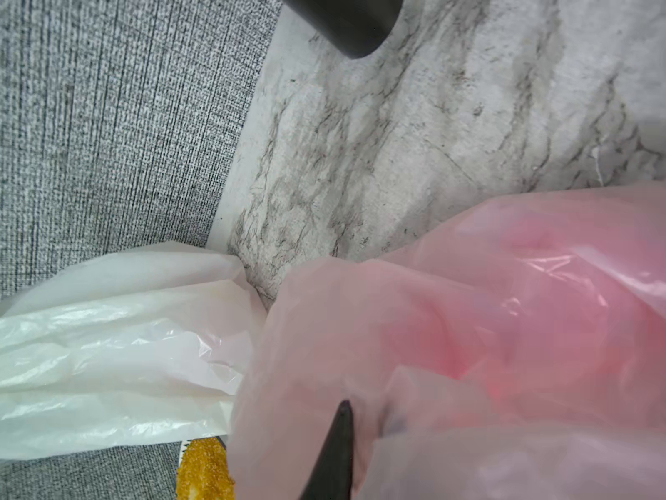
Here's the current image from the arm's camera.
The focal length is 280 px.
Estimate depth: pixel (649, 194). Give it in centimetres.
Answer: 12.9
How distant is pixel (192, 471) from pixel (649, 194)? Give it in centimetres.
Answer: 52.8
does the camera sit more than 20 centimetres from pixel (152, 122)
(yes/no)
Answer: yes
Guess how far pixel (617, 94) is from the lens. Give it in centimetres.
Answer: 14.2
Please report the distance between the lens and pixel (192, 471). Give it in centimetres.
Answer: 38.6
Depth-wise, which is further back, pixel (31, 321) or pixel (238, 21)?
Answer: pixel (238, 21)
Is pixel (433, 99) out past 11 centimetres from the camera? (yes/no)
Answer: yes
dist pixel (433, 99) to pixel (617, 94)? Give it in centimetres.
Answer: 11.1
